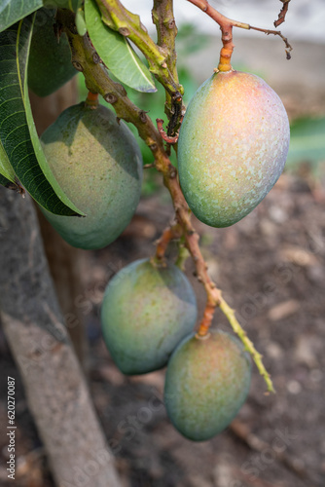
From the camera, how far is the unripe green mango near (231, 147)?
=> The depth is 0.47 metres.
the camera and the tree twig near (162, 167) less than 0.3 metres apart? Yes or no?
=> no
